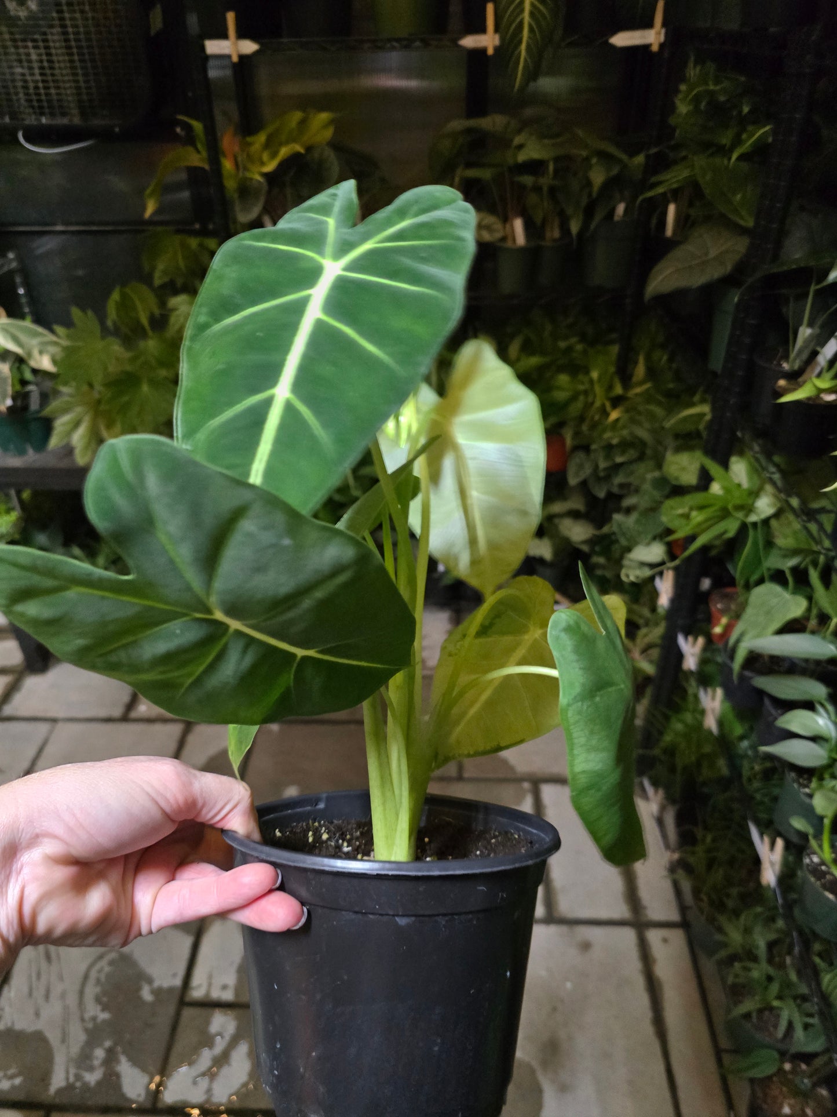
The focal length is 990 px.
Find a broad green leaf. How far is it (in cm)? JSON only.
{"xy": [318, 336], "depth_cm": 41.0}
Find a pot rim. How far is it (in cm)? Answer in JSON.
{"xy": [410, 867], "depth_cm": 49.6}
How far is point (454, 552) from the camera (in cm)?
60.6
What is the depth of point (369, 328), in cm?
40.7
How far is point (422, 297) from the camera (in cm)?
41.6
